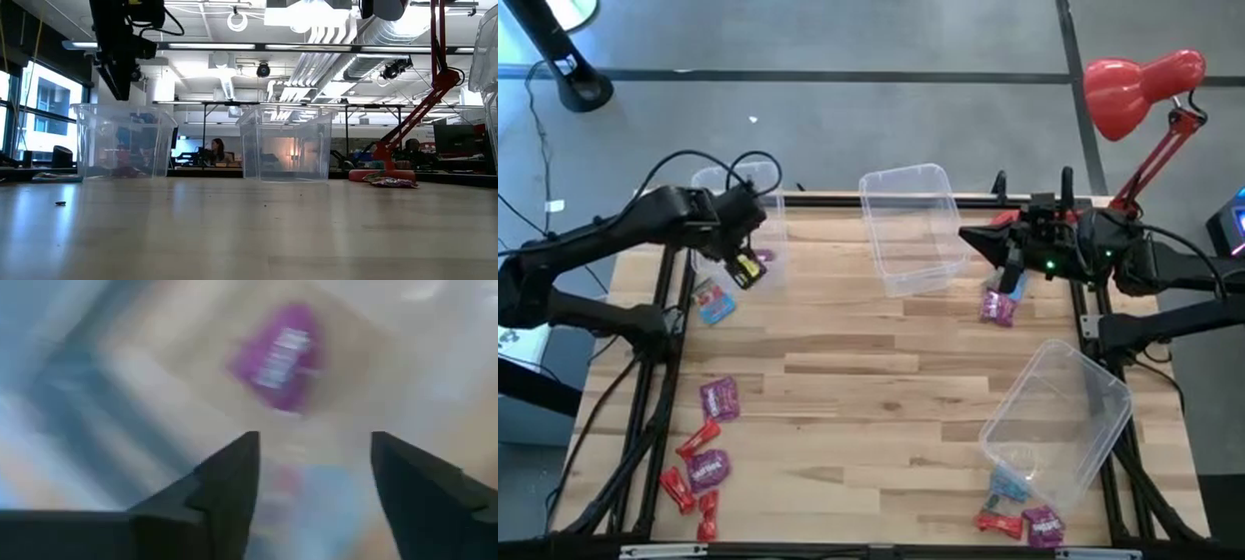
fingertips to the purple packet at (x=276, y=358), forward component along the gripper's pointing direction only in mm? Just the number. -> 171
Must the end effector translate rightward to align with the purple packet at (x=276, y=358)? (yes/no) -> No.
